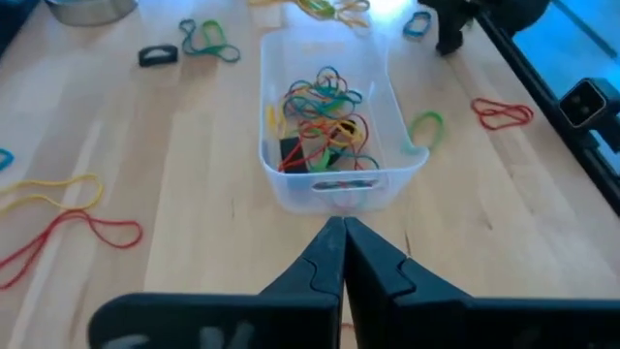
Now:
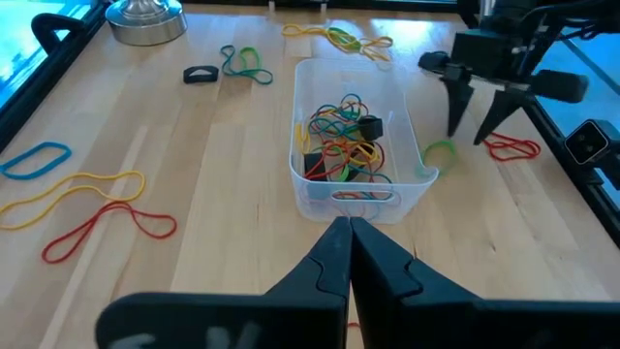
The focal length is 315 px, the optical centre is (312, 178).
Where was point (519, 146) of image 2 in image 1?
[511, 112]
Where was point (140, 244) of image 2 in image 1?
[103, 257]
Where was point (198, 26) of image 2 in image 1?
[151, 1]
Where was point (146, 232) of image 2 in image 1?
[108, 242]
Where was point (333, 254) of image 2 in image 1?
on the gripper
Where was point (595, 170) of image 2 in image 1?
[591, 132]
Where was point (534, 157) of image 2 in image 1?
[527, 123]
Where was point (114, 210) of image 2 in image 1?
[70, 221]
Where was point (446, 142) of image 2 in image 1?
[433, 113]
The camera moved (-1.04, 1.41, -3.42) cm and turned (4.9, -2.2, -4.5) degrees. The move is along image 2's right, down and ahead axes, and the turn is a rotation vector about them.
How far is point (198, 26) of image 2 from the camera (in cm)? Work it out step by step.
In image 1: (151, 1)
Lens distortion: small
Corrected for the turn = (151, 1) rotated by (-4.9, 2.2, 4.5) degrees = (185, 27)
Shift in x = 185 - 198 = -13 px
Pixels from centre = 185 - 312 = -127 px
Depth = (focal length * move right - pixels from centre * move ahead) / shift = (315 * (-1.04) - (-127) * (-3.42)) / (-13) = (-327.6 - 434.34) / (-13) = -761.94 / (-13) = 58.6 cm
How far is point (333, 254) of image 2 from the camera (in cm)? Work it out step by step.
In image 1: it moves with the camera, so can't triangulate
Depth by eye ≈ 7.6 cm
